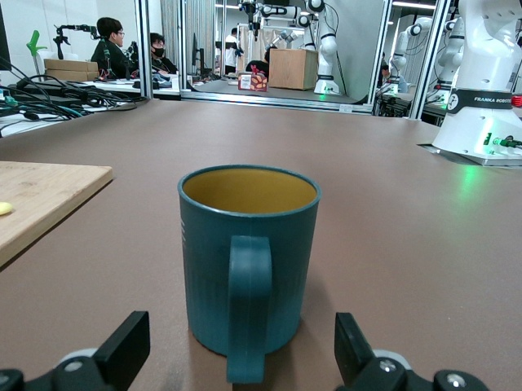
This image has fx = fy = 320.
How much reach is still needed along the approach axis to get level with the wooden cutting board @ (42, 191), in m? roughly 0.18 m
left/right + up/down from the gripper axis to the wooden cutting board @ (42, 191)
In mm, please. 228 mm left, then 55 mm up
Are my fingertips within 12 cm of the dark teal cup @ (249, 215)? yes
